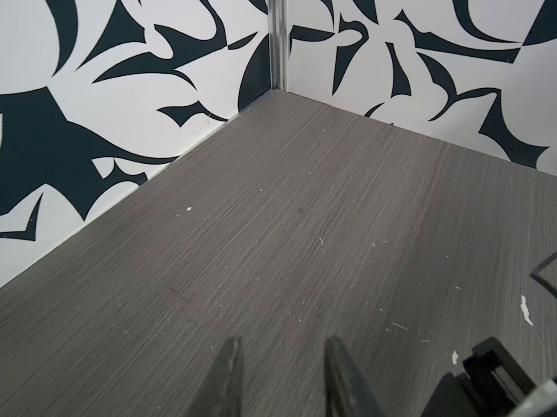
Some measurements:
nearest to cam (the spot at pixel <378, 56>|the spot at pixel <52, 342>): spot at pixel <52, 342>
real distance the spot at pixel <87, 127> to the spot at pixel <415, 5> (cm): 56.3
the spot at pixel <415, 5> camera range (cm): 48.4
the spot at pixel <141, 148> distance to camera (cm): 47.6
point-to-point distance the spot at pixel <141, 148>–the spot at pixel <378, 56> (cm): 47.9
depth order the spot at pixel <87, 127> vs the spot at pixel <106, 400> - farther: spot at pixel <87, 127>
point-to-point distance the spot at pixel <52, 342>–the spot at pixel <35, 238> (cm): 14.5
camera depth of the spot at pixel <35, 238> (cm): 39.4
